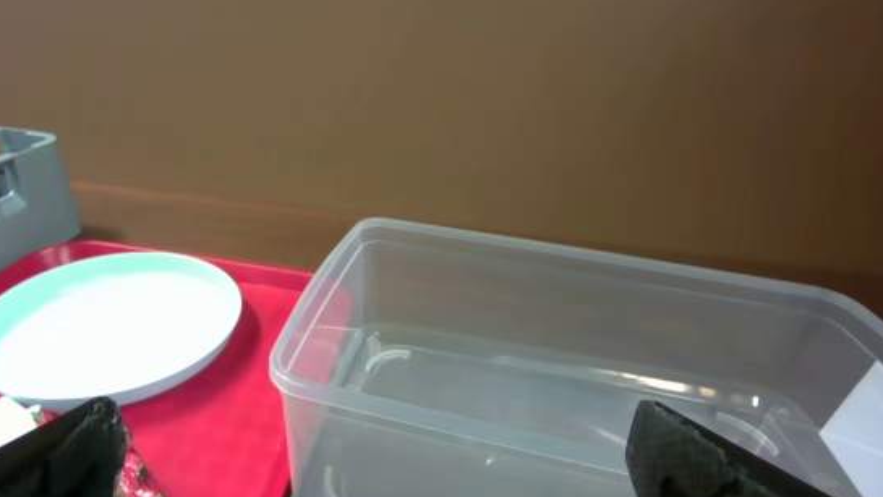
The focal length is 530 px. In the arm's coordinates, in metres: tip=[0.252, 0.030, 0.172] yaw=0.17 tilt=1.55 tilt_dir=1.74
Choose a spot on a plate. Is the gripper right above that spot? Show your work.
Plate: pixel (106, 327)
Where the gripper would land: below the picture
Offset right in the picture ≈ -0.194 m
Offset up in the picture ≈ 0.253 m
Picture right, in the arm's axes = (cos(yaw), sin(yaw)) = (cos(0.17), sin(0.17)) = (0.986, 0.169)
Picture up, in the arm's axes = (-sin(yaw), cos(yaw)) = (-0.169, 0.986)
Move = offset right · picture right + offset up · picture up = -0.194 · (0.986, 0.169) + 0.253 · (-0.169, 0.986) = (-0.234, 0.217) m
Goal = tip + move = (0.252, 0.030) + (-0.234, 0.217) = (0.018, 0.247) m
Length of the move = √((-0.234)² + 0.217²) = 0.319 m
Lined up (within 0.02 m)? 0.319 ≥ 0.02, so no
